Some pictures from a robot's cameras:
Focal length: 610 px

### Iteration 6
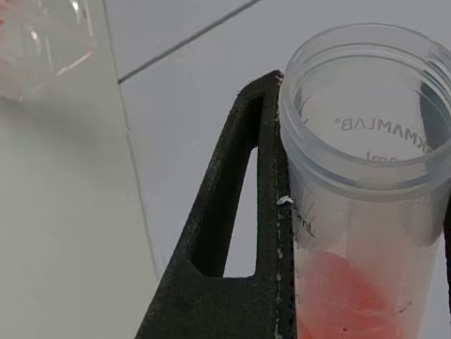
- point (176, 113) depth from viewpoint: 47.2 cm
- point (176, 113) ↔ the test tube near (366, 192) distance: 38.3 cm

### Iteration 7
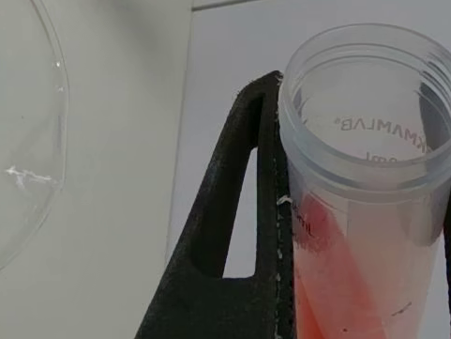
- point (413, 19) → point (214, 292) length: 34.4 cm
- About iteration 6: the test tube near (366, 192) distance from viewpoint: 9.7 cm
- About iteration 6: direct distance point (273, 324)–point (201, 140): 37.8 cm
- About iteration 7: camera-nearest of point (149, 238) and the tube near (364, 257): the tube near (364, 257)
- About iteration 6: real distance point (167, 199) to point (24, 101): 12.0 cm
